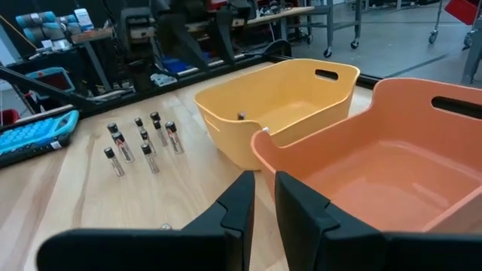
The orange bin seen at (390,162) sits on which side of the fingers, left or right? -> Right
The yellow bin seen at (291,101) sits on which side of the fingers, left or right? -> Right
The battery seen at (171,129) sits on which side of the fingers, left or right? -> Left
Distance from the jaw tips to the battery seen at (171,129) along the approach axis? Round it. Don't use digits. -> Twenty-three centimetres
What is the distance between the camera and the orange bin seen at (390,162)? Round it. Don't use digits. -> Twenty-seven centimetres
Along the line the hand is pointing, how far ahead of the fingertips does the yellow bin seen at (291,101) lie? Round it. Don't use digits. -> Thirty-two centimetres
